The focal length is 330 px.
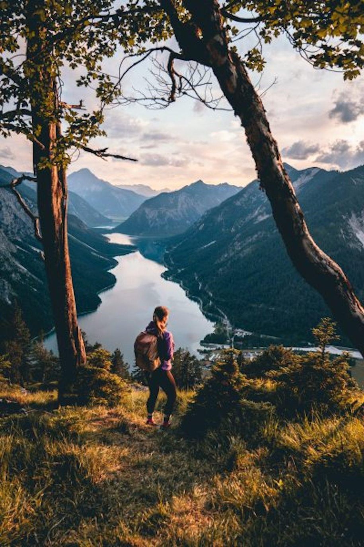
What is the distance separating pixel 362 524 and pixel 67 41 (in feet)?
26.8

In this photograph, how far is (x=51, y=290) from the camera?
27.3 feet

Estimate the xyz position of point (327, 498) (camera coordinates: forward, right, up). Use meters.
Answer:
(3.27, 1.46, -2.26)

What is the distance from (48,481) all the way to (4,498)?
660 millimetres

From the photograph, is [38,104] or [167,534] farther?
[38,104]

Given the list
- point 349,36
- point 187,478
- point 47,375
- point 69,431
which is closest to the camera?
point 349,36

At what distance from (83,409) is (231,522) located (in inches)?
193

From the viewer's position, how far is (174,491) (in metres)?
4.25

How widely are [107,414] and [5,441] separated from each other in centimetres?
313

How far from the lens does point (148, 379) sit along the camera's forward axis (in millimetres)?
7535

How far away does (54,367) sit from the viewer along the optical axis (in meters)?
67.4

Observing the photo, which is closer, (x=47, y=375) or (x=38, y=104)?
(x=38, y=104)

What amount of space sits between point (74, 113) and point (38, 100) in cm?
68

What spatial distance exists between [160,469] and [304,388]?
11.0 feet

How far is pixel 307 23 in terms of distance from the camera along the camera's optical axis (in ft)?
13.5

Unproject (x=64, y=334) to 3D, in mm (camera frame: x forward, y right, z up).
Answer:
(8398, -3021, -1567)

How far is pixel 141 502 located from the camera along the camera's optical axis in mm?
4004

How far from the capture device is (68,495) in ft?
13.2

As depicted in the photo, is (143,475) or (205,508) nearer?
(205,508)

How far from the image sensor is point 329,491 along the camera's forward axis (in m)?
3.48

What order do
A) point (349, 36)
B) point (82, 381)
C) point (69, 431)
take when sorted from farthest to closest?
point (82, 381) > point (69, 431) > point (349, 36)

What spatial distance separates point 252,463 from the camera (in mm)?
4727

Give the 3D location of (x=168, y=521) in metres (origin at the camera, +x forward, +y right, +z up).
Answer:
(3.54, -0.14, -2.69)
